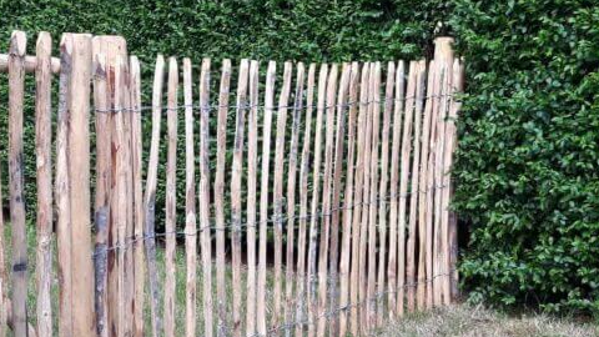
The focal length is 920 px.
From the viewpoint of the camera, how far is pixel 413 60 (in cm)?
630

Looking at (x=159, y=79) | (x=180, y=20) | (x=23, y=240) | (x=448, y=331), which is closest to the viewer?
(x=23, y=240)

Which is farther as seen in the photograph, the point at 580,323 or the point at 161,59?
the point at 580,323

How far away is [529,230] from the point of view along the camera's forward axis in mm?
6037

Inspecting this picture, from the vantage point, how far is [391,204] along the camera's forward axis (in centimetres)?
573

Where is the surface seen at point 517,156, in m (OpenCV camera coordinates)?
(1.36, -0.07, 5.89)

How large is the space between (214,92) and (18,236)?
12.3 feet

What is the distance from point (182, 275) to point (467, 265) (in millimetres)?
2068

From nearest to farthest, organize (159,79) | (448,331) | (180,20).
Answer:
(159,79) < (448,331) < (180,20)

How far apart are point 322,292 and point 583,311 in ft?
6.30

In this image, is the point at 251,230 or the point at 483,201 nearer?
the point at 251,230

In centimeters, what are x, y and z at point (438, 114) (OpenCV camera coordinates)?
(90, -35, 610)

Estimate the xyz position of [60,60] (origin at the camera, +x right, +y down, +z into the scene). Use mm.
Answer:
(-1012, -457, 3860)

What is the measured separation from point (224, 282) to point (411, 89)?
1971 millimetres

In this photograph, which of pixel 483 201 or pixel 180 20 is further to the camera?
pixel 180 20

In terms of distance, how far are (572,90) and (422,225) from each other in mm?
1234

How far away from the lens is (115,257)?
407 centimetres

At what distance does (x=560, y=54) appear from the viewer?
5762mm

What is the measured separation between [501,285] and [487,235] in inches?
13.2

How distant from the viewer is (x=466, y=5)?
19.7 ft

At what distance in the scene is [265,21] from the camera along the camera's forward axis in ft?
22.4

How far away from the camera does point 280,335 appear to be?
17.0ft

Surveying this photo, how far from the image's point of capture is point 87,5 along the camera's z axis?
7935 millimetres
